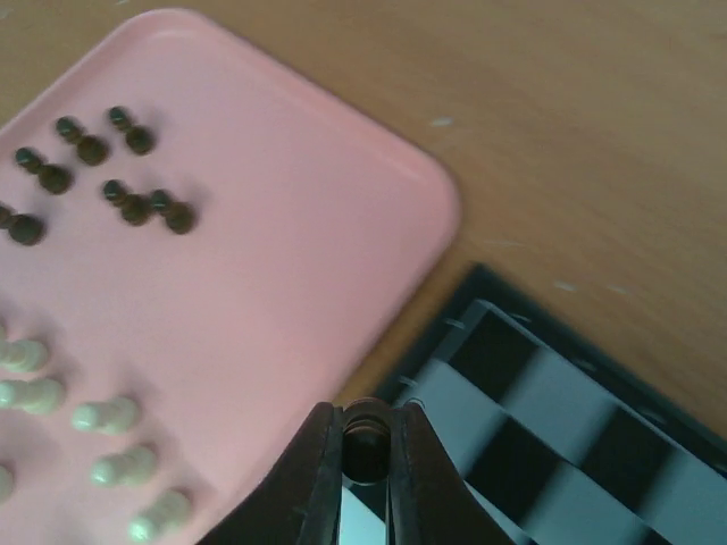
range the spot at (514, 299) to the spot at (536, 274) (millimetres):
28
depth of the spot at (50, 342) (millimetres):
206
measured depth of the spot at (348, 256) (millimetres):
214
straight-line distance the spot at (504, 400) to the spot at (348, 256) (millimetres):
95
